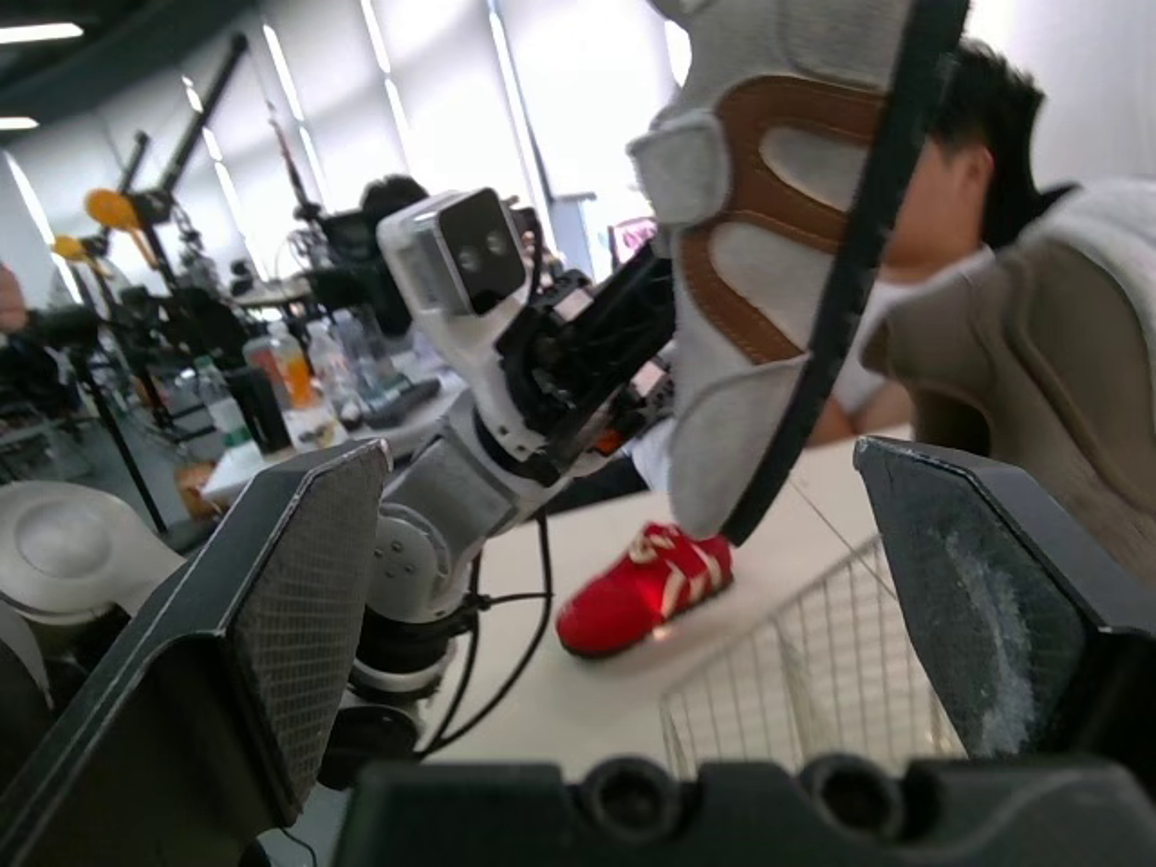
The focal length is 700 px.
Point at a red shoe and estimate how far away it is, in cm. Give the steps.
Position in the image: (669, 573)
Edge pixels: (623, 559), (664, 623)
Size in the image = √((664 - 623)² + (623 - 559)²) = 76 px
True size ≈ 6.1 cm
Depth = focal length · true size / size in the image = 700 · 6.1 / 76 = 56.2 cm
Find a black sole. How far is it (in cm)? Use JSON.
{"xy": [833, 338], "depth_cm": 18.2}
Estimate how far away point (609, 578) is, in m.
0.575
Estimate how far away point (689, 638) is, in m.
0.551
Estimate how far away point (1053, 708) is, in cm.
6.2
